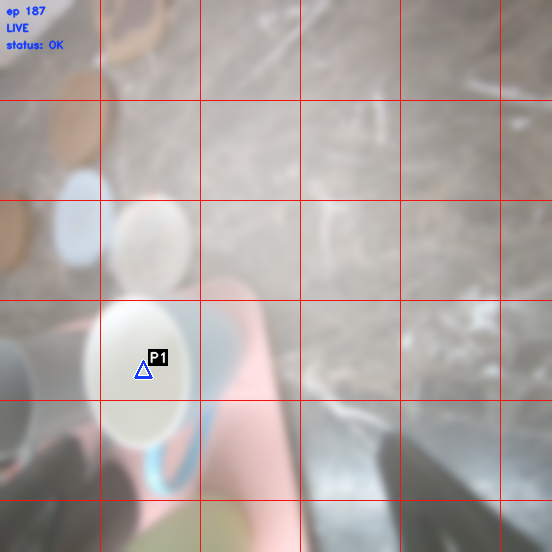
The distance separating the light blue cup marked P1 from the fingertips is 149 millimeters.
